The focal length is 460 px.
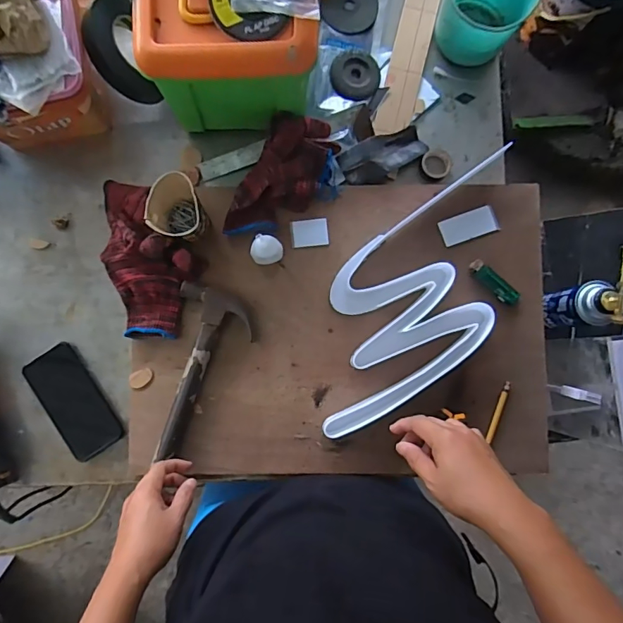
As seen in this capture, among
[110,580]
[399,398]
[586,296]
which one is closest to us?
[110,580]

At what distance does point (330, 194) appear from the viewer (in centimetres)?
68.9

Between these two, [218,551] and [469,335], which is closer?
[218,551]

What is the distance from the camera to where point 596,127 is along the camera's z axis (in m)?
1.354

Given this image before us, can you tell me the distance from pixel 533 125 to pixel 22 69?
1.243 m

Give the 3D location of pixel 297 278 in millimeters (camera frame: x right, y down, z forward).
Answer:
(-22, -47, 679)

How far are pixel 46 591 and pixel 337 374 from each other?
1138mm

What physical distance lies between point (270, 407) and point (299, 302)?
158mm

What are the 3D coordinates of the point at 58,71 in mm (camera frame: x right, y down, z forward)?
(-318, -300, 584)

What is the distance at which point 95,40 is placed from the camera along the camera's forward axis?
0.617m

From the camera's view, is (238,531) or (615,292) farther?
(615,292)

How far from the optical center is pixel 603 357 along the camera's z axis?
66.0 centimetres

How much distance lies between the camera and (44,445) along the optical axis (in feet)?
2.174

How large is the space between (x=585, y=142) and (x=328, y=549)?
1.411 meters

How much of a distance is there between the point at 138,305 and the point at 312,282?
0.827 feet

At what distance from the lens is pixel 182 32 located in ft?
1.781

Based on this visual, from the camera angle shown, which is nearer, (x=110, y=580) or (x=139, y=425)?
(x=110, y=580)

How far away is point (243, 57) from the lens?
1.714 feet

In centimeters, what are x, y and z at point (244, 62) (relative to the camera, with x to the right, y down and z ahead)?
(-7.6, -27.7, 52.6)

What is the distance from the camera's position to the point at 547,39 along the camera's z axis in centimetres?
130.7

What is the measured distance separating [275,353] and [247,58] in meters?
0.370

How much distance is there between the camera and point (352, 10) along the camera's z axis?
72.6 centimetres

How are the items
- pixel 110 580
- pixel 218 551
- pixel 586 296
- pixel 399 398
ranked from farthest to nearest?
1. pixel 586 296
2. pixel 399 398
3. pixel 218 551
4. pixel 110 580
